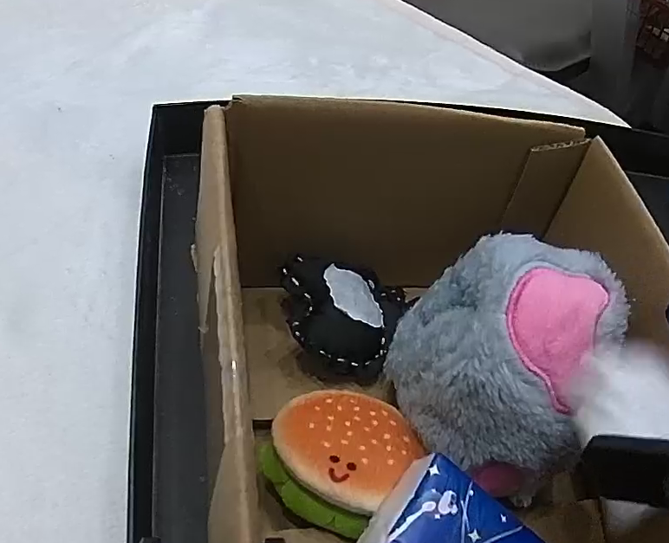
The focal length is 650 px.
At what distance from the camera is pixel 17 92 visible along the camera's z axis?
1.335 feet

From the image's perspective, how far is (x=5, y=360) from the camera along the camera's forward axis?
0.825ft

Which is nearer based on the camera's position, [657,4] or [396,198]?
[396,198]

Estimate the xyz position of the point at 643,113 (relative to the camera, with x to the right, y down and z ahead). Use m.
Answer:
(0.470, -0.254, 0.878)

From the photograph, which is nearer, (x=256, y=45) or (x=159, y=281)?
(x=159, y=281)

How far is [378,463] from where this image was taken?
0.660 ft

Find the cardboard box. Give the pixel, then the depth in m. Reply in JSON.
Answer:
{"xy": [398, 187], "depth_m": 0.254}

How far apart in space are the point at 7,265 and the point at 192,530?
169 mm

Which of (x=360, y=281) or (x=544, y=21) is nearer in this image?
(x=360, y=281)

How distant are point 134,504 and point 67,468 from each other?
0.141 ft

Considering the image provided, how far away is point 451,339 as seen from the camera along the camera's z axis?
0.208 metres

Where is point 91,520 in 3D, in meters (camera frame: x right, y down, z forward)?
(-0.087, 0.089, 0.208)

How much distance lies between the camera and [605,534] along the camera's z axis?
21.8 cm

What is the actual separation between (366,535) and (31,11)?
53.0 cm

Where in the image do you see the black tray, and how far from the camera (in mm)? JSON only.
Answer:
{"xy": [151, 343], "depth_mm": 256}

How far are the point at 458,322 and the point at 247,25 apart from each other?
0.371 meters

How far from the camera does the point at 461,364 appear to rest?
0.195 metres

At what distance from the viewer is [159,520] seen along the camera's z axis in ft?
0.690

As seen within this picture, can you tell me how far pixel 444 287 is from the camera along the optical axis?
0.232 meters
